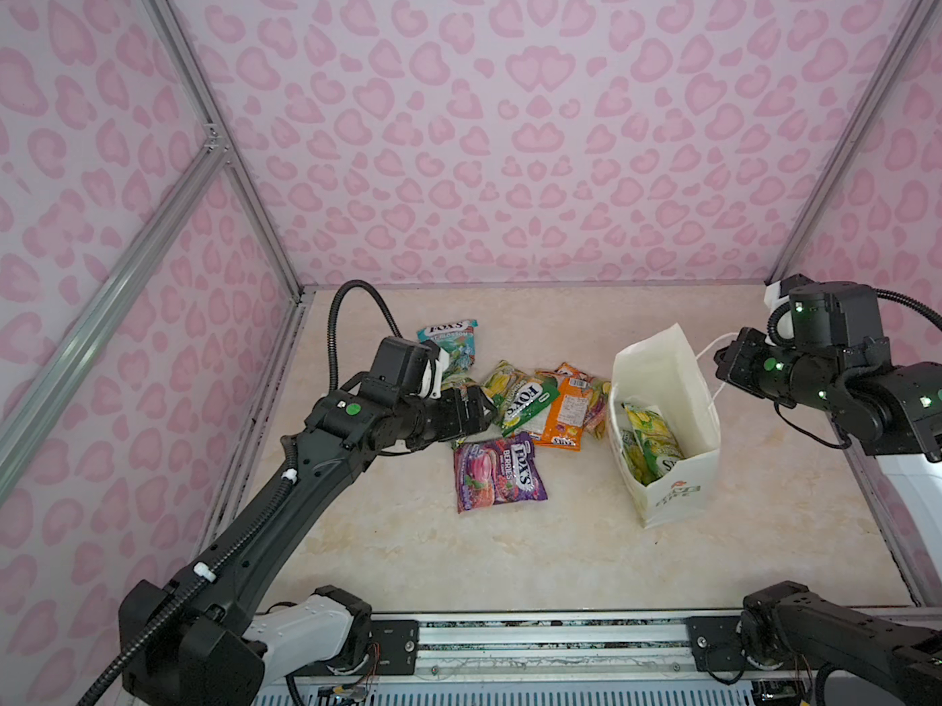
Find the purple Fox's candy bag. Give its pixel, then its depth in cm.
(488, 471), 88.8 cm
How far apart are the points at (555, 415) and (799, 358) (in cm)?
50.3
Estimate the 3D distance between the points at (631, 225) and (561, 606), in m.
0.781
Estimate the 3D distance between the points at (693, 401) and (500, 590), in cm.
42.5
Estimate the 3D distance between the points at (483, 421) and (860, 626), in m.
0.474
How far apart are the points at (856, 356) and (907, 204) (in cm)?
62.3
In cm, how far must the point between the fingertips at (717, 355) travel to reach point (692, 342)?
6.5
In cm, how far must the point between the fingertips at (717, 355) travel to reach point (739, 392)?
8.5
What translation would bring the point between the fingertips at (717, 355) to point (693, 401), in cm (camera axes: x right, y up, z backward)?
-0.8, -7.2, -6.5
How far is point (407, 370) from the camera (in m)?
0.604
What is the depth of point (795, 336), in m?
0.497
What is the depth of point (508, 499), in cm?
87.5
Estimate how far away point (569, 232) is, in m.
1.150
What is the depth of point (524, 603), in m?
0.794
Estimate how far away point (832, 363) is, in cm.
48.2
